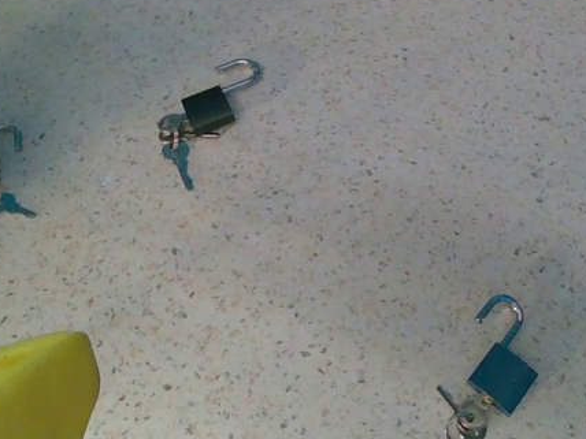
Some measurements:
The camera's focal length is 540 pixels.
If the image is covered over from the top downward, is the black padlock at column 208, row 108 hidden before the blue padlock at column 501, row 375?

yes

Turn the picture upside down. Is the blue padlock at column 501, row 375 now to the left or right of the black padlock at column 208, row 108?

left

After a 180-degree roll of the camera about its lens axis, is the blue padlock at column 501, row 375 pictured to the left or right of the black padlock at column 208, row 108?

left

Turn the image upside down: which of the blue padlock at column 501, row 375 or the black padlock at column 208, row 108 would now appear higher?

the blue padlock

